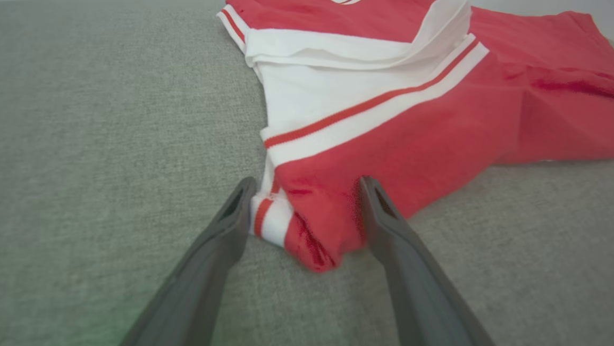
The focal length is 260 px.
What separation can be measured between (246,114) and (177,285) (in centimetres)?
8.7

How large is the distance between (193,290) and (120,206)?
0.170 feet

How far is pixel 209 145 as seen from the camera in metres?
0.11

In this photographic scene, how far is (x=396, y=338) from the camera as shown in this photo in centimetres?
7.9

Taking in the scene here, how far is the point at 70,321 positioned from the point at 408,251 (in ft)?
0.33

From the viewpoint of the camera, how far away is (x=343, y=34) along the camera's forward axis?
0.19m

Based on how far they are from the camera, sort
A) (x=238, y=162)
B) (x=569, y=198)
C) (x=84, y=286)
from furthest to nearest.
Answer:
(x=569, y=198)
(x=238, y=162)
(x=84, y=286)

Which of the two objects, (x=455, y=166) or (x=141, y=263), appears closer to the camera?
(x=141, y=263)

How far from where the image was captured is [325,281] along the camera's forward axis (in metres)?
0.09

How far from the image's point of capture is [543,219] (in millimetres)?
118

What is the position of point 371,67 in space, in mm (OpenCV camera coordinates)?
(41, -66, 162)

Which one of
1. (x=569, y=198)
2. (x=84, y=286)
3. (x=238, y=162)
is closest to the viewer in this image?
(x=84, y=286)

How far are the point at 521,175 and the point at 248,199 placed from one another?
0.14m

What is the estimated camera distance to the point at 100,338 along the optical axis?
0.225 feet

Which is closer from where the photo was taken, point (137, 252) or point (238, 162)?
point (137, 252)

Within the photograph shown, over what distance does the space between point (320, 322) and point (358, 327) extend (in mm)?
12

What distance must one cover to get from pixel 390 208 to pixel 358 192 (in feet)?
0.07

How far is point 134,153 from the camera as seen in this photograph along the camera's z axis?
0.10m

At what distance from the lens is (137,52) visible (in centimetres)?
14.9

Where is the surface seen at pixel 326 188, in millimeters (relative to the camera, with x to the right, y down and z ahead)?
(8, 6, 104)

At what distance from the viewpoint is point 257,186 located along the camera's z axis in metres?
0.10

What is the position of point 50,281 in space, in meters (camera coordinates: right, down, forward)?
(-0.079, 0.033, 0.074)
